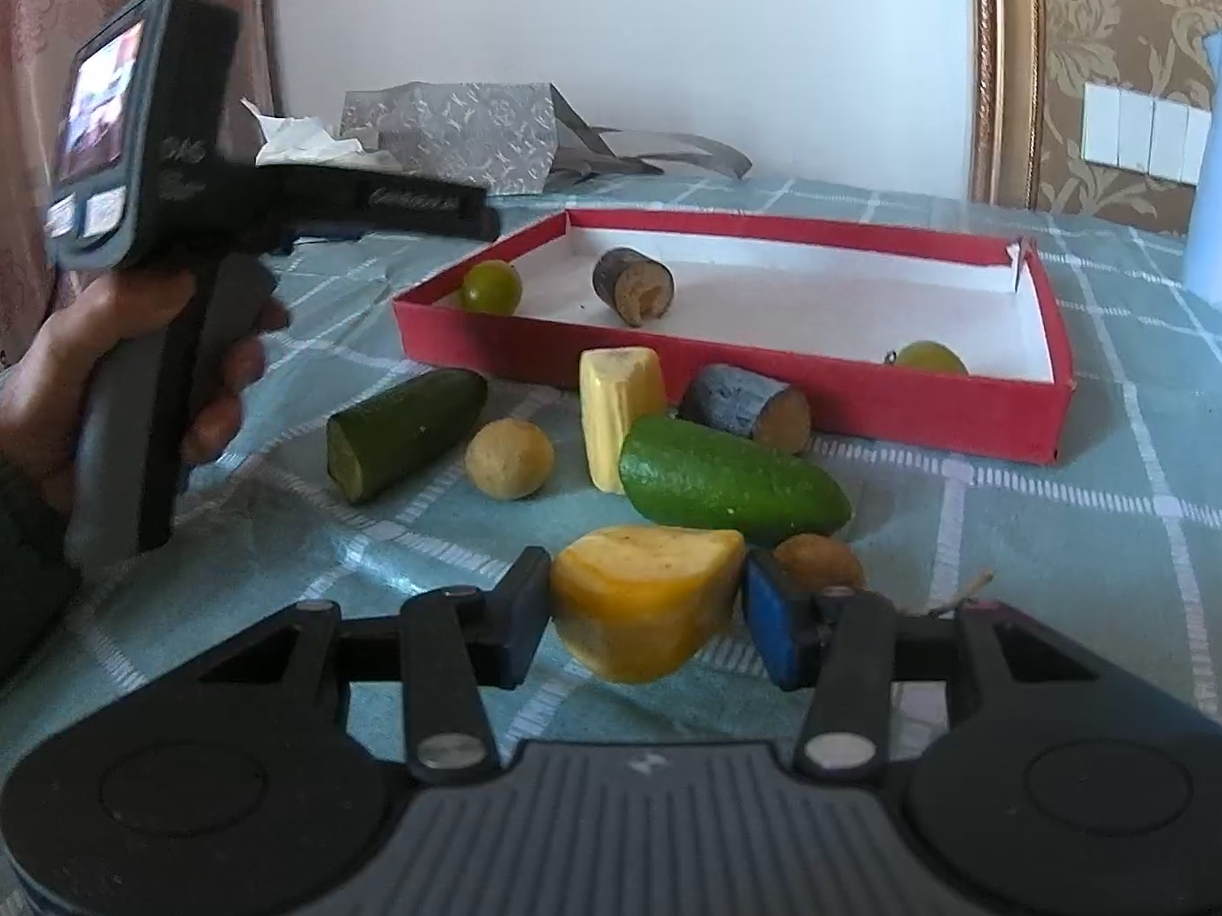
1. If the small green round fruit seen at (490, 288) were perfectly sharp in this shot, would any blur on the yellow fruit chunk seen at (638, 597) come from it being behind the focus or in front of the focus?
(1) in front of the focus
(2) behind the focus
(1) in front of the focus
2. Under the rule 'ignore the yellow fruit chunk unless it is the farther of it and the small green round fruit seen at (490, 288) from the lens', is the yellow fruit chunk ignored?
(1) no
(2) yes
(2) yes
